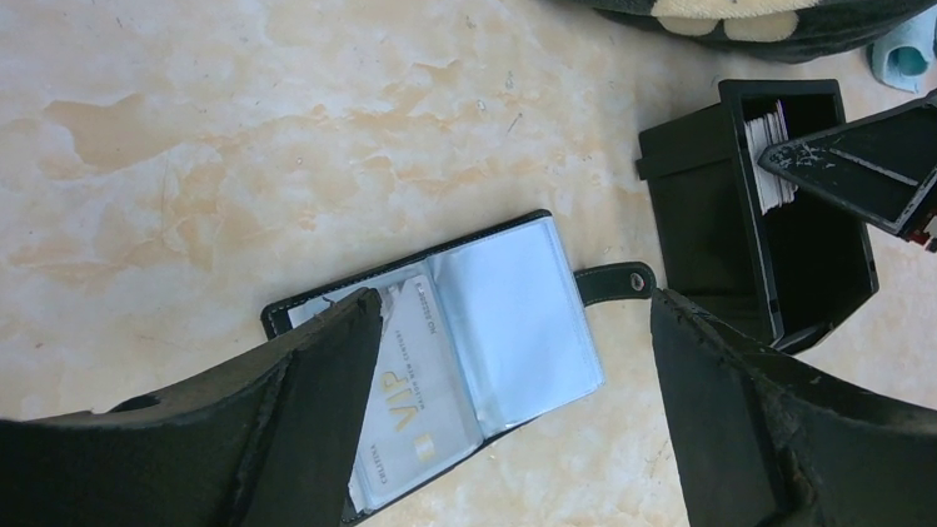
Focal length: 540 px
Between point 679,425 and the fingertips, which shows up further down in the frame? Point 679,425.
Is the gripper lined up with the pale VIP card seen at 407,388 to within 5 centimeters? Nope.
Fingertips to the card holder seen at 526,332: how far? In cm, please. 13.1 centimeters.
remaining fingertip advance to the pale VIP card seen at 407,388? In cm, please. 2.1 centimeters.
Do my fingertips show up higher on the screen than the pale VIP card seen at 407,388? Yep.
